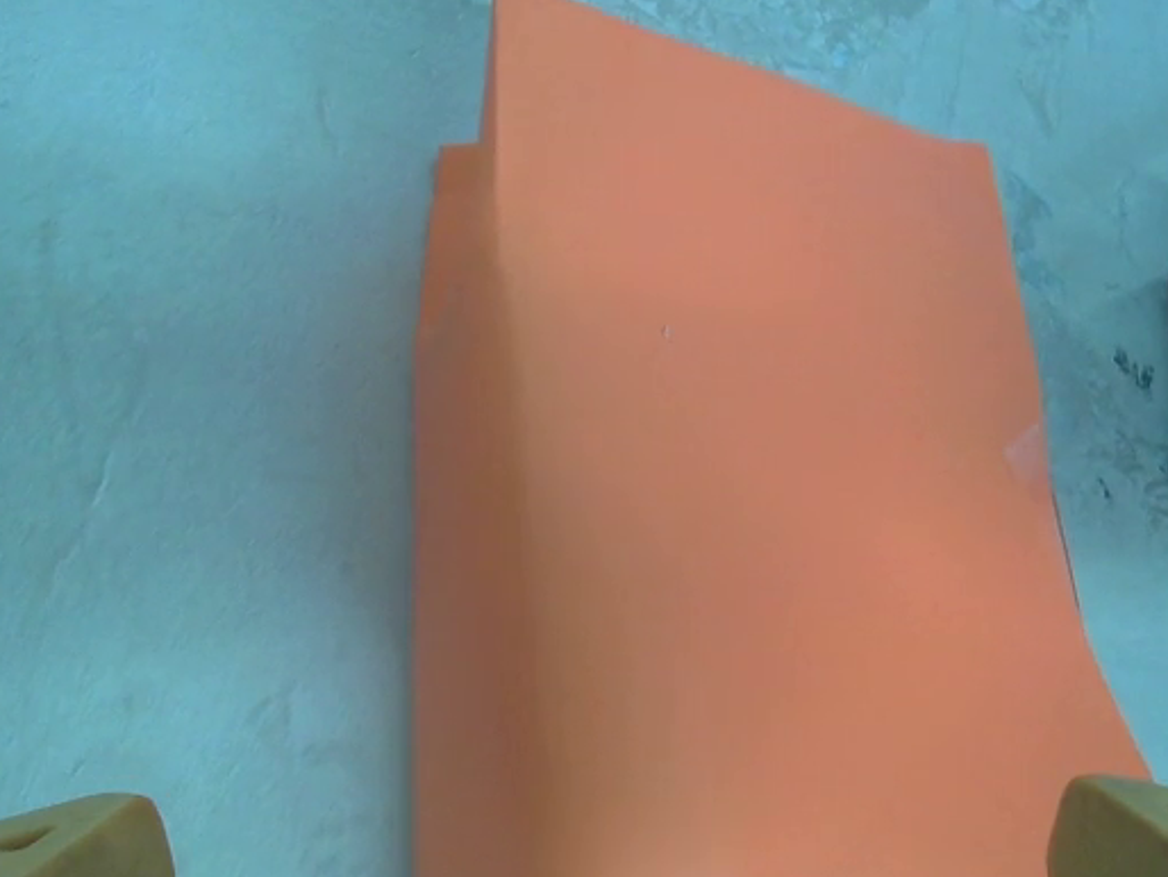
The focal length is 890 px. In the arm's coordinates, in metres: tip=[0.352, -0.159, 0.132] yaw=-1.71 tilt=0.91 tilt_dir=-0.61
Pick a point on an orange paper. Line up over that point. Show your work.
Orange paper: at (762, 694)
Going straight down, the gripper lands at: (326, 810)
Gap right in the image ≈ 0.057 m
Gap up in the image ≈ 0.021 m
Image right, in the arm's axes = (cos(yaw), sin(yaw)) = (cos(-1.71), sin(-1.71)) = (-0.139, -0.990)
Image up, in the arm's axes = (-sin(yaw), cos(yaw)) = (0.990, -0.139)
Move = gap right × image right + gap up × image up = 0.057 × (-0.139, -0.990) + 0.021 × (0.990, -0.139) = (0.013, -0.059) m
New position = tip + move = (0.352, -0.159) + (0.013, -0.059) = (0.365, -0.218) m
Length of the move = √(0.013² + (-0.059)²) = 0.060 m
Already lined up (within 0.02 m)? 0.060 ≥ 0.02, so no
